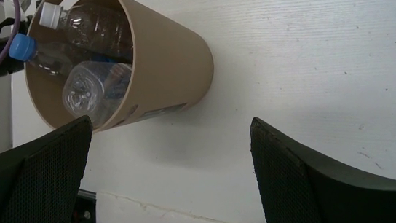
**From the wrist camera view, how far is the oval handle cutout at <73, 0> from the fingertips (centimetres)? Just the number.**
31.7

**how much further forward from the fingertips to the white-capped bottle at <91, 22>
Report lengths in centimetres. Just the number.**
22.3

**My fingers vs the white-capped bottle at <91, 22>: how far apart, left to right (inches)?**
left by 4.5

